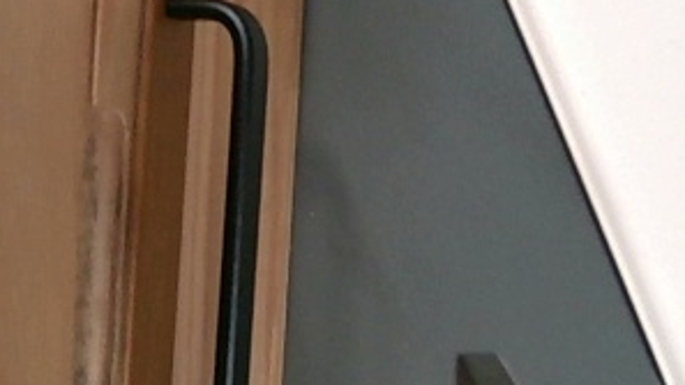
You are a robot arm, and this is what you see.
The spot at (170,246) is 5.0 inches above the tabletop.
